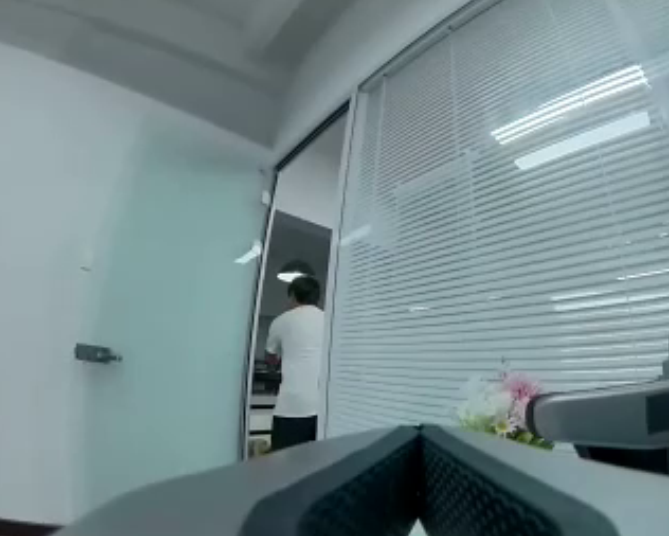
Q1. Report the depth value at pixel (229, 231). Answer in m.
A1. 2.002 m

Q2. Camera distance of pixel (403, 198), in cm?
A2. 102.7 cm

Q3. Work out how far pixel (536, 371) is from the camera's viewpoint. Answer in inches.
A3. 21.1 in

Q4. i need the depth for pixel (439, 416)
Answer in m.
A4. 0.704 m

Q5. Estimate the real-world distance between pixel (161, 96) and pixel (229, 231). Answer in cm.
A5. 100.6 cm

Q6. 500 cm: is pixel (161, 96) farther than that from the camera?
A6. no

